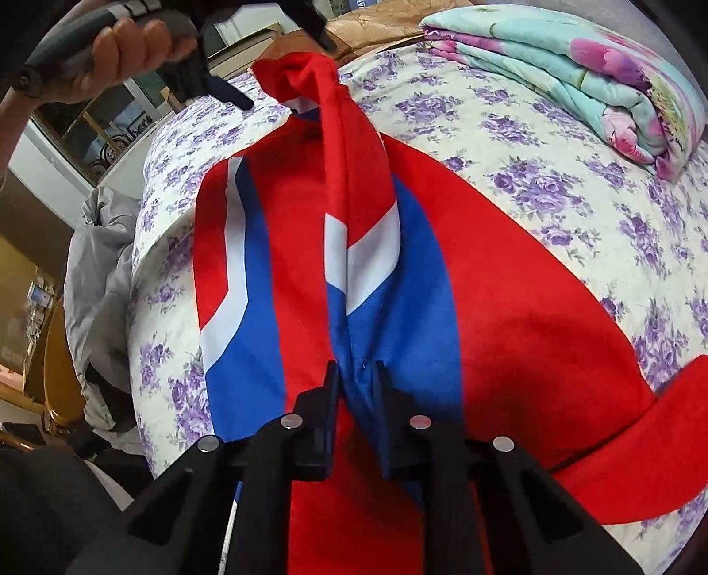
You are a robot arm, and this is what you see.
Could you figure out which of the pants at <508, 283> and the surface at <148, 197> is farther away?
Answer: The surface at <148, 197>.
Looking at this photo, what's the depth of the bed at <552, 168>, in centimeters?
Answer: 16.2 centimeters.
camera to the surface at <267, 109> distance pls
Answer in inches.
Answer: 12.9 inches.
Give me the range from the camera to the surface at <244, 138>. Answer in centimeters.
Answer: 30.1 centimeters.
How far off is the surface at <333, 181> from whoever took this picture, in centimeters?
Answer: 11.8 centimeters.
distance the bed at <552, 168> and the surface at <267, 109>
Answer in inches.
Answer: 15.4 inches.
